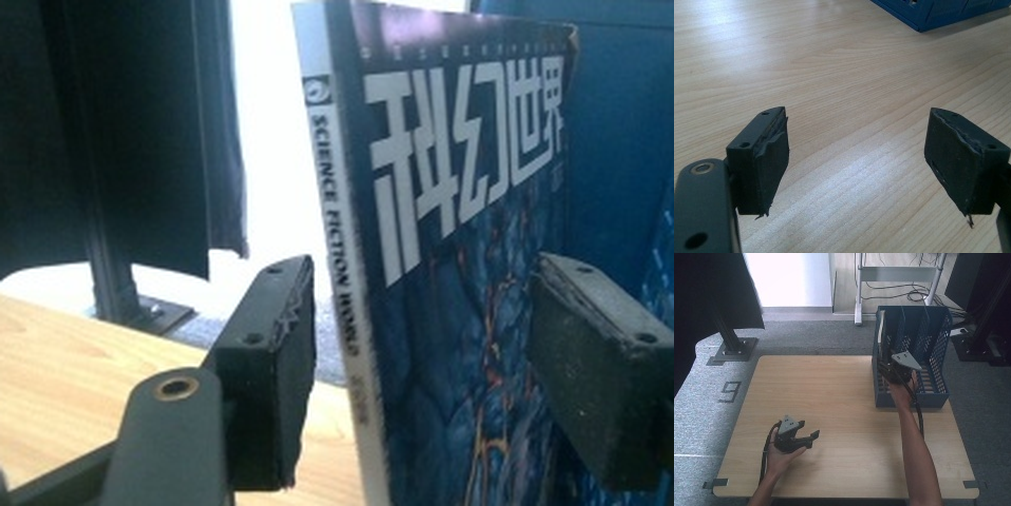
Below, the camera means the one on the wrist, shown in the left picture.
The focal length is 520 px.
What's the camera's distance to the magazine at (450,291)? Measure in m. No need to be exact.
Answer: 0.13 metres
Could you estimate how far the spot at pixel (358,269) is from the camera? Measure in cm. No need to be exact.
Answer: 10 centimetres
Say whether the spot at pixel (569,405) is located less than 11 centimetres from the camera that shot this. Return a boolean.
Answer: true
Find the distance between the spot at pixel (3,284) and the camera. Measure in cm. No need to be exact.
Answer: 150 centimetres
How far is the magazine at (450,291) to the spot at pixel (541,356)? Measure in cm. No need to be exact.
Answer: 4 centimetres
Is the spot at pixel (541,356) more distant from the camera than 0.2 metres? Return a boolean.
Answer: false
